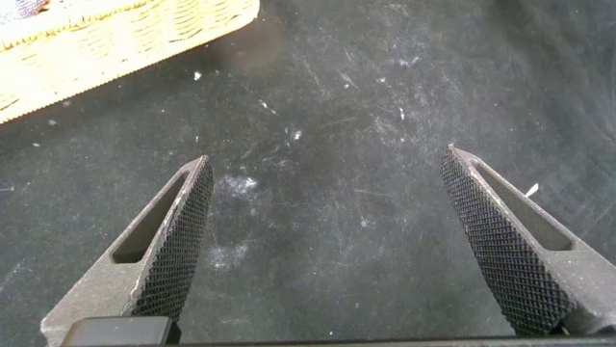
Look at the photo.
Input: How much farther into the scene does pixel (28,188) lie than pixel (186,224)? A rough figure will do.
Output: 103 mm
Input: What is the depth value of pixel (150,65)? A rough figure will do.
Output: 235 mm
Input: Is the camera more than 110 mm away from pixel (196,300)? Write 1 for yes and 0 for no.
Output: 1
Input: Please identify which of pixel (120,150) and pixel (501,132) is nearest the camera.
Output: pixel (120,150)
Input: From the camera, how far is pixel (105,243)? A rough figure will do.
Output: 199 mm
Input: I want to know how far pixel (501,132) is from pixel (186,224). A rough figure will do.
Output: 319 mm
